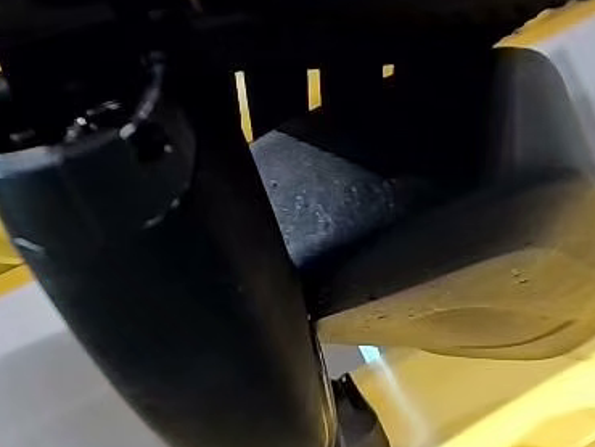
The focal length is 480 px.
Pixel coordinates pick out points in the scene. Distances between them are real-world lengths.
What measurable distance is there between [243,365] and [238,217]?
24 mm

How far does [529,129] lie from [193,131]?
55mm

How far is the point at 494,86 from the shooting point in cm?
8.4

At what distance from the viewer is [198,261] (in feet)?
0.214

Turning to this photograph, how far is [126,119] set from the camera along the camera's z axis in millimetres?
58

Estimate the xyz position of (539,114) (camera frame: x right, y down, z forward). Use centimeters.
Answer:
(4.1, -1.9, 8.3)

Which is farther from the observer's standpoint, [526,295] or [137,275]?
[526,295]

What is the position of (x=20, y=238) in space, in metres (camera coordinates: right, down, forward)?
(-0.036, 0.002, 0.063)

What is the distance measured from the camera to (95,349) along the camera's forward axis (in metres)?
0.073

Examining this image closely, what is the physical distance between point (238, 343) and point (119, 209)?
0.026 metres

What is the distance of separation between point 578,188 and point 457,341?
0.131ft

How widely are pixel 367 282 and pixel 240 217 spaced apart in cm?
2.4

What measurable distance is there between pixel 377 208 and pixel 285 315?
0.077 ft

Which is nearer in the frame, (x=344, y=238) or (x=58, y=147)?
(x=58, y=147)

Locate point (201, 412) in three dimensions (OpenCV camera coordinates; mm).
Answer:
(-15, 30, 76)

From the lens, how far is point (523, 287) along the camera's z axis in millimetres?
86

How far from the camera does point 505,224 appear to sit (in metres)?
0.076

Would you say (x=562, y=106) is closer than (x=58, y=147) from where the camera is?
No

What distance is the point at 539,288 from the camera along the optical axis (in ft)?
0.288

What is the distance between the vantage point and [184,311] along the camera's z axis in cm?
6.9

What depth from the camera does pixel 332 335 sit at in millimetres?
85
